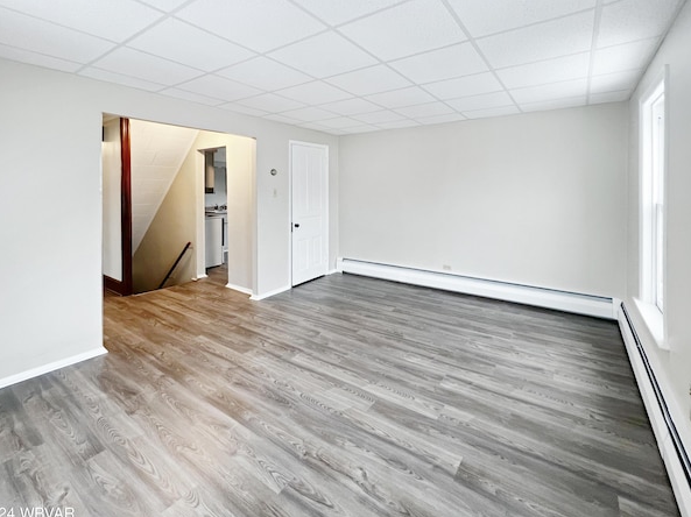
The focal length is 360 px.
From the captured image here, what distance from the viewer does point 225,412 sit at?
2.34m

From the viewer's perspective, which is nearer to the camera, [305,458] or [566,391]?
[305,458]

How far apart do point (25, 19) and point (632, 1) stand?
3.38 meters

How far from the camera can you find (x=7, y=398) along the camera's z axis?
2.48 m

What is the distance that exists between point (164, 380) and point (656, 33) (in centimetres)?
414

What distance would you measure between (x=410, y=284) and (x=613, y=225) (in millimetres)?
2685

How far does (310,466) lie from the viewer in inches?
73.8

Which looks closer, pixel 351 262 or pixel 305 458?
pixel 305 458

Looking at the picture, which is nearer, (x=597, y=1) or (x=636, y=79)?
(x=597, y=1)

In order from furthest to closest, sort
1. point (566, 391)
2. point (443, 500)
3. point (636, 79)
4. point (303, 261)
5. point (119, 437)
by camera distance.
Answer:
point (303, 261) > point (636, 79) > point (566, 391) > point (119, 437) > point (443, 500)

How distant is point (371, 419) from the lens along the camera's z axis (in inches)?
90.2

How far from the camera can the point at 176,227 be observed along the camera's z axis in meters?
6.14

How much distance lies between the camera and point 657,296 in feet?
9.91

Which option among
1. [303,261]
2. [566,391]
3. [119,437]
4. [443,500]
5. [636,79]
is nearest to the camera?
[443,500]

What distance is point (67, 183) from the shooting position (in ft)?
9.58

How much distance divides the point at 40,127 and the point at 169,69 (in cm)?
109

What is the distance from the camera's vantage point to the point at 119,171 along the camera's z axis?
4729 mm

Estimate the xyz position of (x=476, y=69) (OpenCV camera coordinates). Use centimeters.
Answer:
(106, -154, 292)

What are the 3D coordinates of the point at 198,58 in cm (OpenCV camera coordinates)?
(-109, -148, 264)

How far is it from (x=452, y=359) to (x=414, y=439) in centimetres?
120

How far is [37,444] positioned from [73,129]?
2.37 meters

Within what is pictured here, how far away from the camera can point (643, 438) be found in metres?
2.11

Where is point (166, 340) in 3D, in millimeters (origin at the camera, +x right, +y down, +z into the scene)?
(-1767, 810, 3482)
